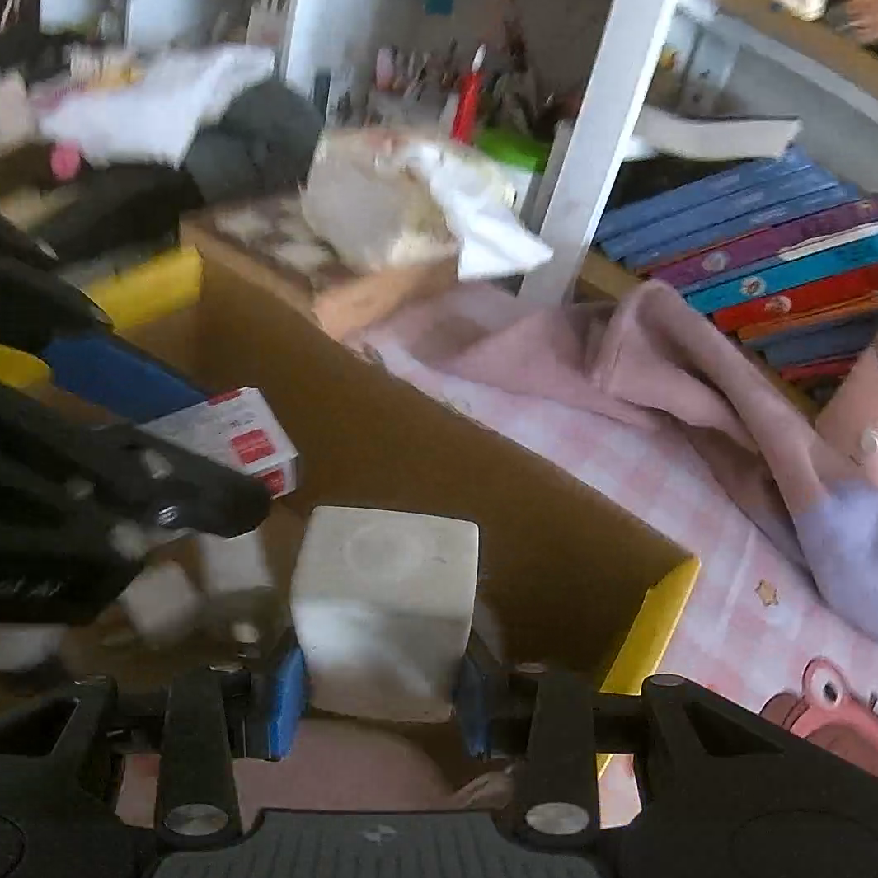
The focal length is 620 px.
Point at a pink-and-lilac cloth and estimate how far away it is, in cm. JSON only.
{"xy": [727, 408], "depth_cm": 36.7}
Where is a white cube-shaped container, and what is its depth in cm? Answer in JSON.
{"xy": [385, 598], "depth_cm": 11.7}
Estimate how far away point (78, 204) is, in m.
0.472
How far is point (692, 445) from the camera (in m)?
0.418
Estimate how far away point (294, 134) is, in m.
0.524
